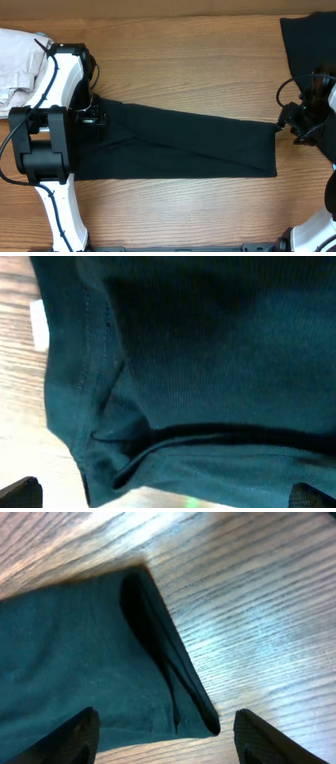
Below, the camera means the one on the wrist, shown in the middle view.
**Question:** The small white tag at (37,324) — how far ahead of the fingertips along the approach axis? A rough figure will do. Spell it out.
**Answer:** Four centimetres

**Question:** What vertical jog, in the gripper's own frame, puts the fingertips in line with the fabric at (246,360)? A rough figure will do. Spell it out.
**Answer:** Four centimetres up

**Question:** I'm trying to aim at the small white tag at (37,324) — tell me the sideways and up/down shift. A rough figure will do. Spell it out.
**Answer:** Six centimetres left, then five centimetres up

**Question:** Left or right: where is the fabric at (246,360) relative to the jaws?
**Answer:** Right

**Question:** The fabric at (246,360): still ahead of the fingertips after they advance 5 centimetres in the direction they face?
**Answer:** Nope

